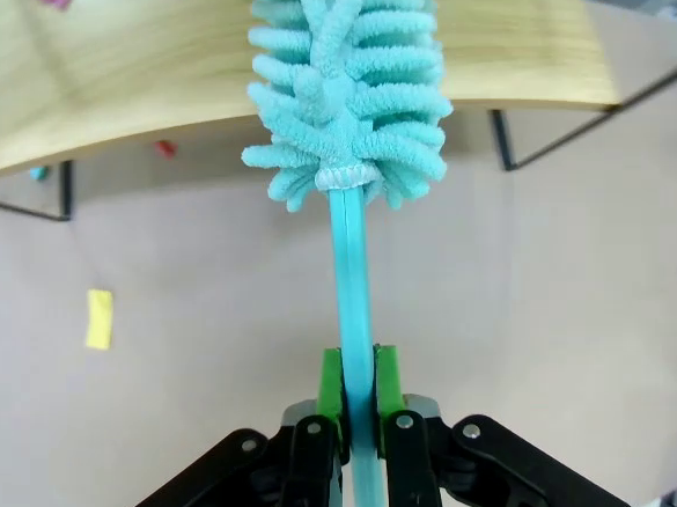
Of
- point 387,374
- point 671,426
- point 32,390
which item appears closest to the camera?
point 387,374

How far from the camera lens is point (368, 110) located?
0.390ft

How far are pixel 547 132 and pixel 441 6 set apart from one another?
0.737 ft

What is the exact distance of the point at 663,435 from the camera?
34.9cm

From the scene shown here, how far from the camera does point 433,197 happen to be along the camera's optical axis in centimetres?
34.4

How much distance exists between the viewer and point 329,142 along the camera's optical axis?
12.0 centimetres

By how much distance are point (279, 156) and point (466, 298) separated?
25.6 centimetres

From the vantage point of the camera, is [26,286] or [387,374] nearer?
[387,374]

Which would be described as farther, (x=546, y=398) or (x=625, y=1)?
(x=625, y=1)

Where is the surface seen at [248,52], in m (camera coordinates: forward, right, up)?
(0.177, -0.041, 0.093)

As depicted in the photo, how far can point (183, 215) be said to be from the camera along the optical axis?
13.00 inches

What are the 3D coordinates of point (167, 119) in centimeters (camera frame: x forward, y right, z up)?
(17.3, -7.7, 6.1)

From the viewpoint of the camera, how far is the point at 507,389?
339 mm

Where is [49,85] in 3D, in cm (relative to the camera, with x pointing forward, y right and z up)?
(17.1, -15.1, 8.8)

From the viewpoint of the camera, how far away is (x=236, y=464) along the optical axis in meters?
0.091

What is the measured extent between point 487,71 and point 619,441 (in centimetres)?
40.0

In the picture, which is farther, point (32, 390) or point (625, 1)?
point (625, 1)

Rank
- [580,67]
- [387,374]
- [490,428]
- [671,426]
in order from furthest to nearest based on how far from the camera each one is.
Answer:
[671,426], [580,67], [387,374], [490,428]

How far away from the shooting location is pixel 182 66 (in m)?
0.175

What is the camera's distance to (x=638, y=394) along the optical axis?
348 mm

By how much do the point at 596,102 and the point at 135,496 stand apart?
46.6 centimetres

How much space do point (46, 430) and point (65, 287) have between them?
0.145 m

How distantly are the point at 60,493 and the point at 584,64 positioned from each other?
1.819 ft
